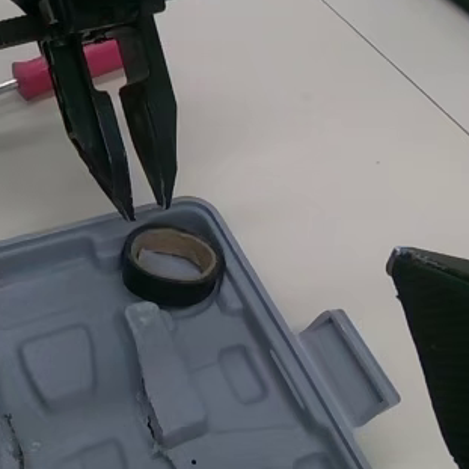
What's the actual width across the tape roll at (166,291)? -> Approximately 0.041 m.
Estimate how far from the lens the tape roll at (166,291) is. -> 0.242 m, roughly.
